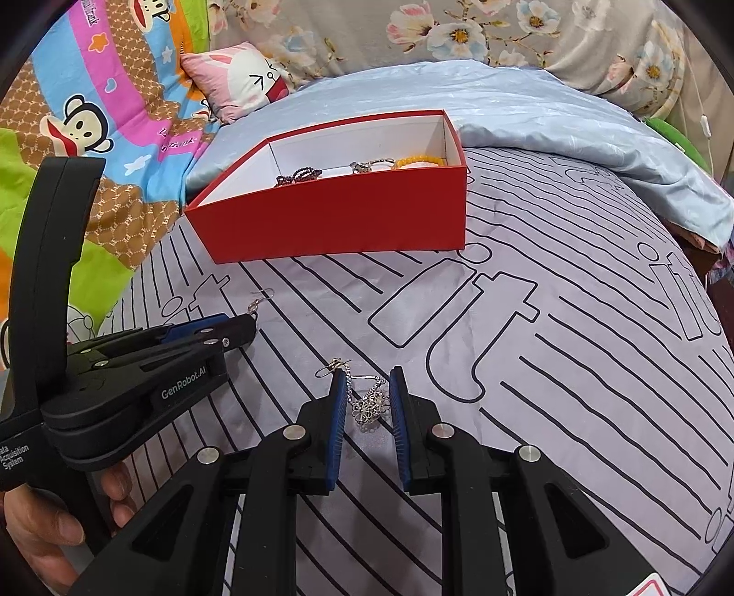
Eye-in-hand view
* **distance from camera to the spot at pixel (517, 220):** 208 mm
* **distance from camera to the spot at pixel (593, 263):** 163 mm
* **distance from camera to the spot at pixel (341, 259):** 214 mm
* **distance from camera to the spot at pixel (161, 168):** 418 mm
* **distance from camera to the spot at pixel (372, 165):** 321 mm
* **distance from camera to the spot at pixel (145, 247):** 382 mm
